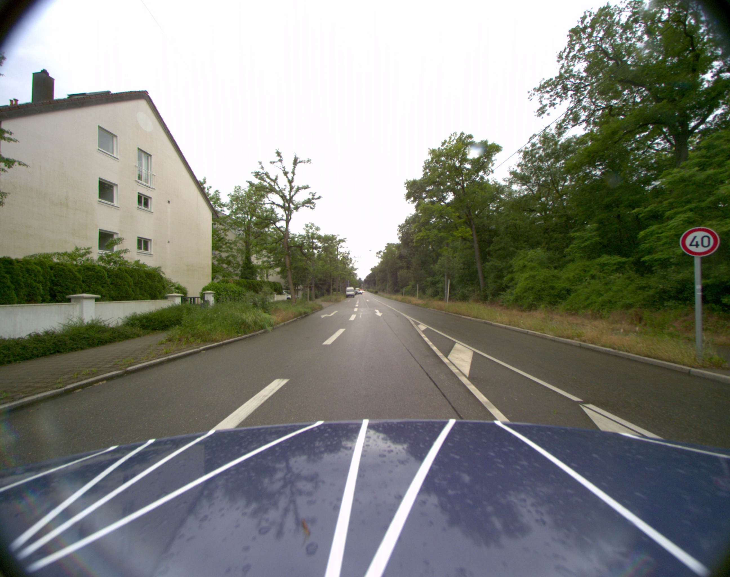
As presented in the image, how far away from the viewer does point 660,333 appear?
29.9ft

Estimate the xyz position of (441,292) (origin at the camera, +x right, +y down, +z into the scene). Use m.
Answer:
(12.23, 0.25, 41.91)

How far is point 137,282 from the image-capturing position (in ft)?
33.6

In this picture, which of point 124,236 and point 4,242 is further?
point 124,236

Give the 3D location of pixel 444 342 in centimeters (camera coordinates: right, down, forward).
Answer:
(248, 163, 815)

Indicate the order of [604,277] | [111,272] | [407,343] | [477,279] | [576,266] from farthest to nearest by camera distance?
[477,279]
[576,266]
[604,277]
[111,272]
[407,343]

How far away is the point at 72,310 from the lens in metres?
7.57

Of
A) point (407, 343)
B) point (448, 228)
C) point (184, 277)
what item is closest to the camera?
point (407, 343)

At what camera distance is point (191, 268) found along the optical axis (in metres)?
19.2

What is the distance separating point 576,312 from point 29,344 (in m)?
21.5

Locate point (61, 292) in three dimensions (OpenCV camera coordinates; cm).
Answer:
(-912, 3, 767)

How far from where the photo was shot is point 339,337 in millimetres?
9191

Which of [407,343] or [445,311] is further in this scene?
[445,311]

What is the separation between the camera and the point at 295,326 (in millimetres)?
12474

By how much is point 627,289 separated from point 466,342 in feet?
36.0

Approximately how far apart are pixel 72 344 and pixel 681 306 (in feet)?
68.8

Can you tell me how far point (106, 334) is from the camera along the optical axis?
772cm

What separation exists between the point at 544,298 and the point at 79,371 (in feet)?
69.4

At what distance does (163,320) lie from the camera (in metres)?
9.84

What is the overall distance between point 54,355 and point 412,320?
497 inches

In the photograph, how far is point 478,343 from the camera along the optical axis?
8.15 m

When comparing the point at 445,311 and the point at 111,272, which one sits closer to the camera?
the point at 111,272

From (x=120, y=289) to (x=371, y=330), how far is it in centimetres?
940
